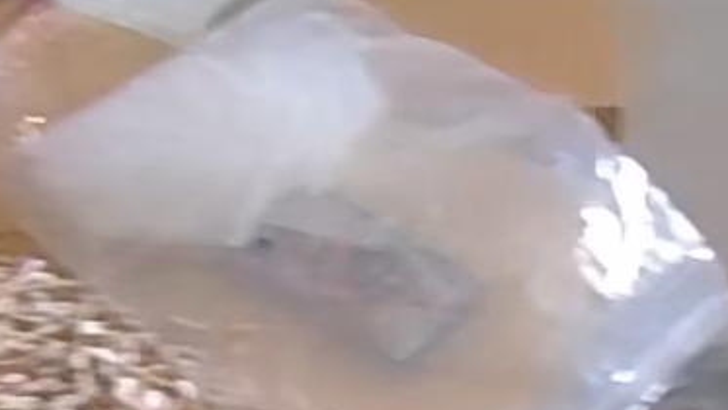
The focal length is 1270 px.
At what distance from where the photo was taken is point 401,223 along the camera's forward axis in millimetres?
730

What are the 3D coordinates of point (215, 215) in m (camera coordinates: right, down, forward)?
(-0.084, 0.006, 0.725)

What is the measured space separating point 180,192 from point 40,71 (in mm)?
194

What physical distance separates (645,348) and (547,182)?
117 mm

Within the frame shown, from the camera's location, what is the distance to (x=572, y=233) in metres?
0.722

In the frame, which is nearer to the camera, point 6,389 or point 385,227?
point 6,389

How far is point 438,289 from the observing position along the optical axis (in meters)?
0.693

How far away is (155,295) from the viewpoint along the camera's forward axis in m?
0.709

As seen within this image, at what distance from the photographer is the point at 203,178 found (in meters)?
0.740

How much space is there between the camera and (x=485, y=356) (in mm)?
677

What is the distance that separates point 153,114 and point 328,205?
127 millimetres

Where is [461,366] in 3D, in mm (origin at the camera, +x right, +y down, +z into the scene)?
(52, 86, 675)

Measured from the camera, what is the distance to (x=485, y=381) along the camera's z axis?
66.8 centimetres

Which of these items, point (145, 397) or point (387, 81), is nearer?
point (145, 397)

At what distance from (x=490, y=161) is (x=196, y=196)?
174 millimetres

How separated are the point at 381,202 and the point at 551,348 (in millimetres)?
135

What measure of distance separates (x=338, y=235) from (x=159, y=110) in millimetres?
143

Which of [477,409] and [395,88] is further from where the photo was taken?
[395,88]

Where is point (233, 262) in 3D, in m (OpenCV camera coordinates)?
(-0.074, 0.032, 0.716)

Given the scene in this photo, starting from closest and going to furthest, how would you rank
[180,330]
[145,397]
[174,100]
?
[145,397] → [180,330] → [174,100]

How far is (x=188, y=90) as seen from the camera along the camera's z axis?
789mm

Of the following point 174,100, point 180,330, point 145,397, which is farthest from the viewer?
point 174,100

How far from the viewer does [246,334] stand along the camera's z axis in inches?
27.77
